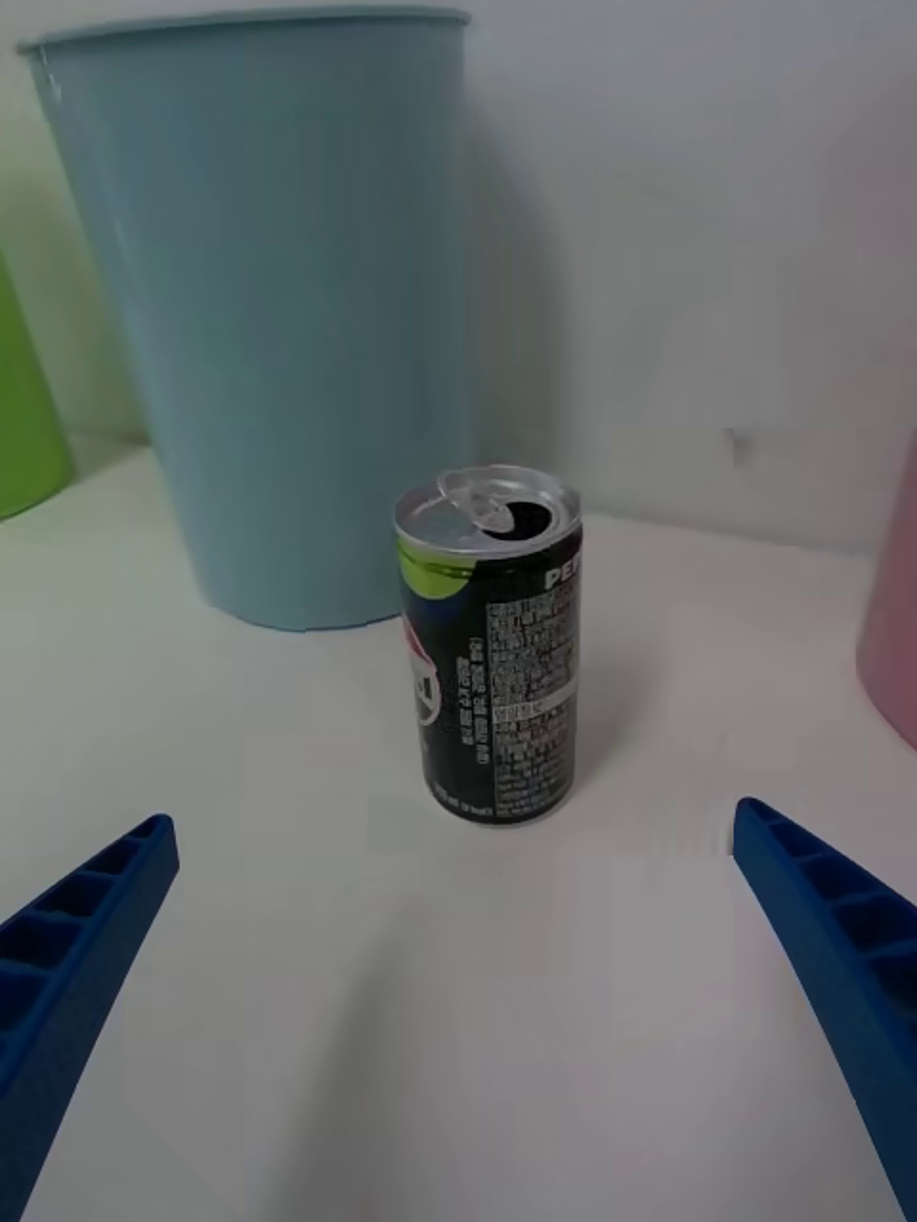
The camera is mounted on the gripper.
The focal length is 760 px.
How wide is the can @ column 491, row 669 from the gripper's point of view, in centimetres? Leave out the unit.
4.9
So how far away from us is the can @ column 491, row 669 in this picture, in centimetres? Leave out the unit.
20.3
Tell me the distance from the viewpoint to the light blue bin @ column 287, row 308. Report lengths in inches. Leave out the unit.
10.3
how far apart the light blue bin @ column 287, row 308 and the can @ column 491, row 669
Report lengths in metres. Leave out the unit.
0.152
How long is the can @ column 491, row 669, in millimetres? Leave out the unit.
111
